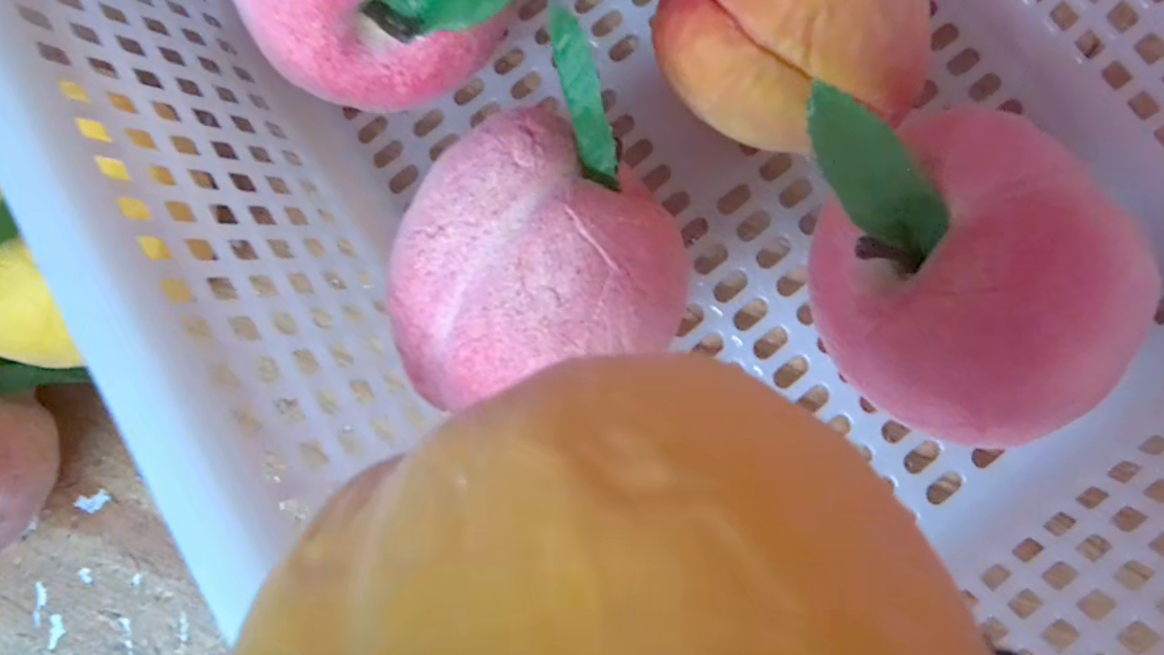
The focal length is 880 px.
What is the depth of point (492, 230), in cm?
20.3
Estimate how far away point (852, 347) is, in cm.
20.6
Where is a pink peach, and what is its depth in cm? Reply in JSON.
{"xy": [991, 343], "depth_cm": 18.1}
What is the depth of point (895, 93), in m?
0.220
